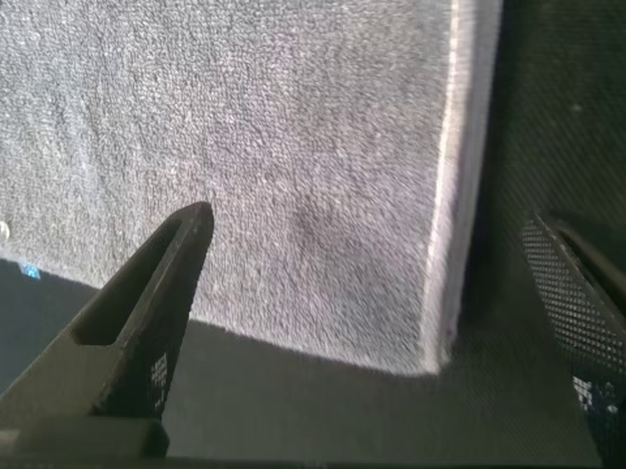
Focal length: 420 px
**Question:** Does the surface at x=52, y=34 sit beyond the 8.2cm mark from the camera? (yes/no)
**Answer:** yes

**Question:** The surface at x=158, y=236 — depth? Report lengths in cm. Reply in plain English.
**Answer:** 10.1cm, roughly.

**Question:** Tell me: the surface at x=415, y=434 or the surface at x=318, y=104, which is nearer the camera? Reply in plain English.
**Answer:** The closer one is the surface at x=318, y=104.

